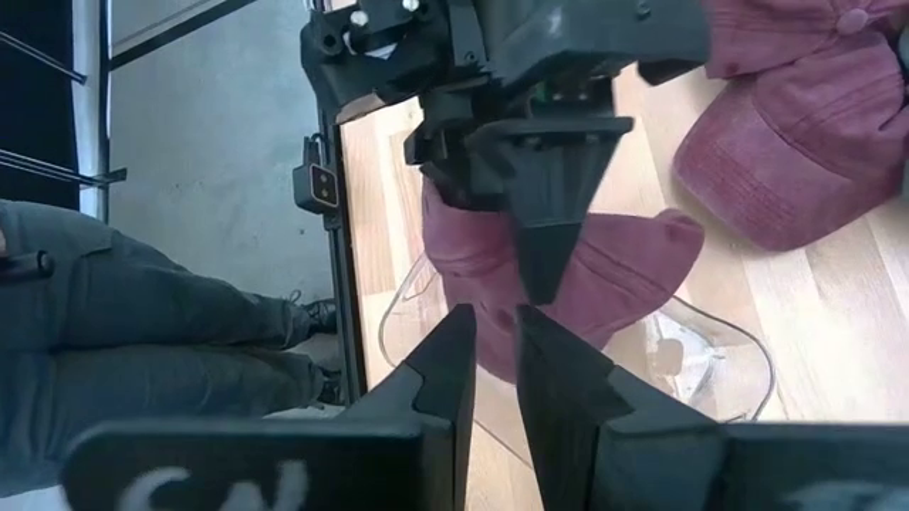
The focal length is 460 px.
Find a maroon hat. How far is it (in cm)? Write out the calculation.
Pixel: (790, 156)
Edges: (768, 71), (832, 230)
Size in pixels = √((832 - 768)² + (230 - 71)²) = 171 px
Real size ≈ 13.6 cm
Depth = focal length × real size / size in pixels = 460 × 13.6 / 171 = 36.6 cm
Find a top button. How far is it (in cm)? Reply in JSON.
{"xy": [854, 23], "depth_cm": 33.0}
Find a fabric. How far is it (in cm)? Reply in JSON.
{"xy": [206, 335], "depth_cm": 98.6}
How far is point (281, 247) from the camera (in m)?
1.717
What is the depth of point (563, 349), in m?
0.079
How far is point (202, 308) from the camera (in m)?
0.953
